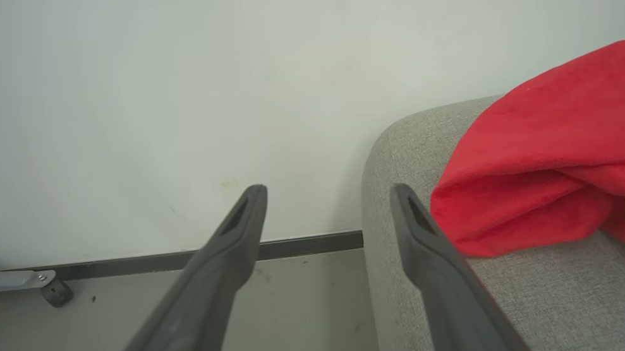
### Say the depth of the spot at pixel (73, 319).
Approximately 65.9 cm.

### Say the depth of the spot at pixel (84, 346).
Approximately 60.3 cm.

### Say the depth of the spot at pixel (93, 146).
Approximately 54.2 cm.

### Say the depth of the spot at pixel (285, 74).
Approximately 45.3 cm.

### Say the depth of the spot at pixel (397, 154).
Approximately 33.6 cm.

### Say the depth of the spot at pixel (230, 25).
Approximately 42.0 cm.

